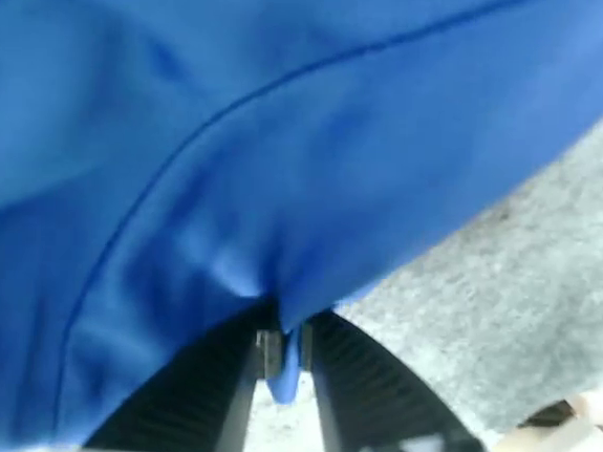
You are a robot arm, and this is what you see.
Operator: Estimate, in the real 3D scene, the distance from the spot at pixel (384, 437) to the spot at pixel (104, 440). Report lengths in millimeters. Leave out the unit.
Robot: 48
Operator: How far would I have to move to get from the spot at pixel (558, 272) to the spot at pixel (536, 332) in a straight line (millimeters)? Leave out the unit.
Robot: 29
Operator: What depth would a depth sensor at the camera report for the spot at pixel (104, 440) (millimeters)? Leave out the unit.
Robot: 81
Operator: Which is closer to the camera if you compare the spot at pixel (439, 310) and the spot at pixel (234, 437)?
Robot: spot at pixel (234, 437)
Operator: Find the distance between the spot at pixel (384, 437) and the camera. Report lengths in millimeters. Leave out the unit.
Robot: 82
